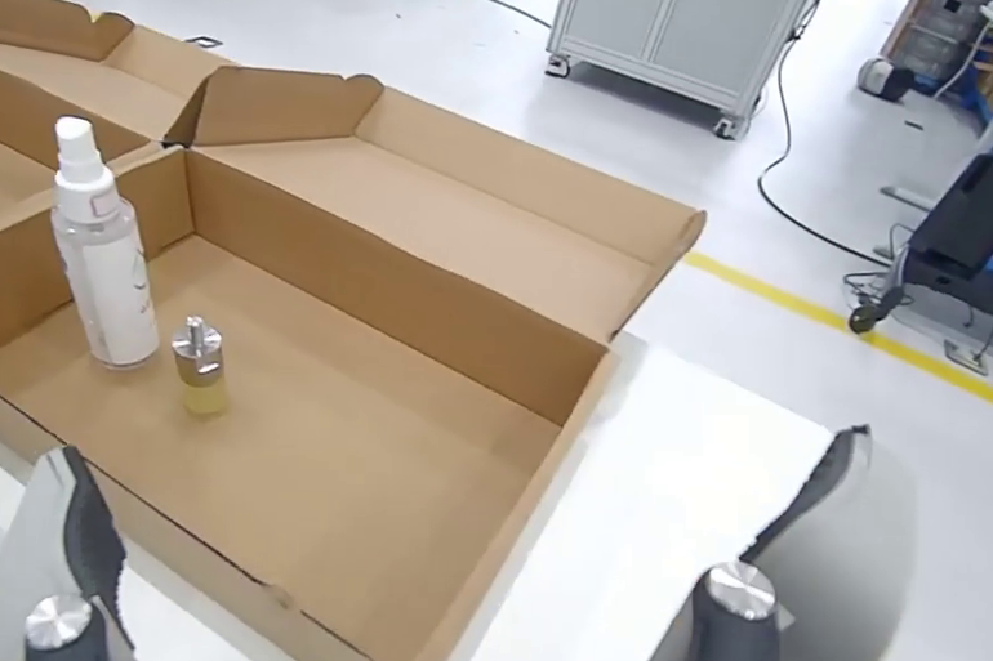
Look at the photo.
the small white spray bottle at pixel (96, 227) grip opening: 3.9cm.
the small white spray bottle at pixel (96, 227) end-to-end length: 13.6cm.
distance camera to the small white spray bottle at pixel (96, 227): 29.5cm.
